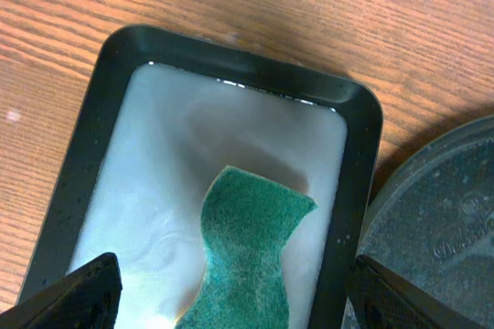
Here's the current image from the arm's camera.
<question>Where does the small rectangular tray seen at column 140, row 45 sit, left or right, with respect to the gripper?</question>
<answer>Left, that's it.</answer>
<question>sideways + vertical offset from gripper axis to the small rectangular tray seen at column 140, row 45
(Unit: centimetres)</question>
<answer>It's 6.6 centimetres to the left and 5.6 centimetres up in the gripper's frame.</answer>
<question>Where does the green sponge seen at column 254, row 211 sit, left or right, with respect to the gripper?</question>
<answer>Right, that's it.</answer>
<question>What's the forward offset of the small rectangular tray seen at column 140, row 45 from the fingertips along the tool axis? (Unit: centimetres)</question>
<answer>15.0 centimetres along the approach axis.</answer>
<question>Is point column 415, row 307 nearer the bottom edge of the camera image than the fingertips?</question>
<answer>Yes.</answer>
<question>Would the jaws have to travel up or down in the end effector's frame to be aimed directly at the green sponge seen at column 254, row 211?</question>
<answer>To aim directly at the green sponge seen at column 254, row 211, the end effector must shift, in its own frame, down.</answer>
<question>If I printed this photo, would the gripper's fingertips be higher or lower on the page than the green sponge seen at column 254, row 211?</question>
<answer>In the photo, the gripper's fingertips appear lower than the green sponge seen at column 254, row 211.</answer>
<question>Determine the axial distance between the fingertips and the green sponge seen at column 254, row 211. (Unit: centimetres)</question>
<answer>8.5 centimetres ahead.</answer>
